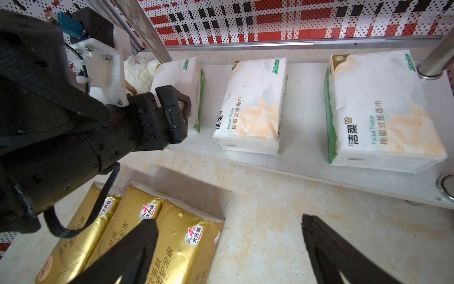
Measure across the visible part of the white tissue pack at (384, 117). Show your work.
Real span: about 13.9 cm
Edge pixels: (381, 52), (388, 169)
Apparent span = sqrt((388 - 381)^2 + (169 - 52)^2) = 117 px
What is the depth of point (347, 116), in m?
0.180
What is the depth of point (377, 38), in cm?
38.4
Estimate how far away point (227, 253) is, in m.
0.265
